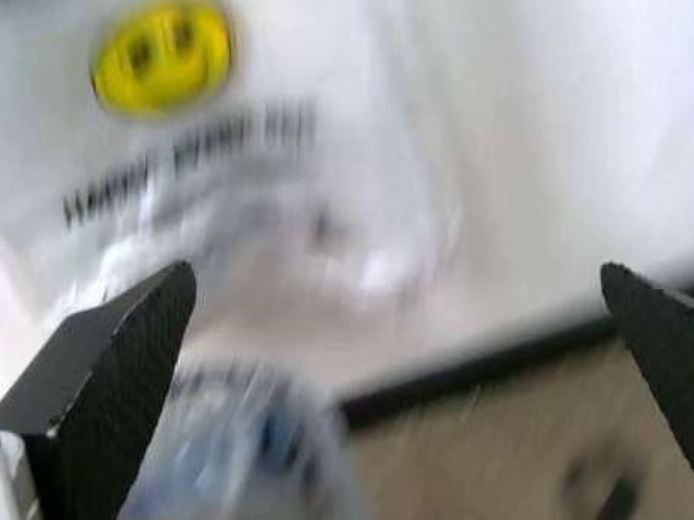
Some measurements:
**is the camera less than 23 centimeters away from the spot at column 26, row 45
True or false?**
False

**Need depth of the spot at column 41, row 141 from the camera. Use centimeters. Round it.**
About 34 centimeters

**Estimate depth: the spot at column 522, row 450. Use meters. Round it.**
About 0.47 meters

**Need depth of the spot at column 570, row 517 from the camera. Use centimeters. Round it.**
About 42 centimeters

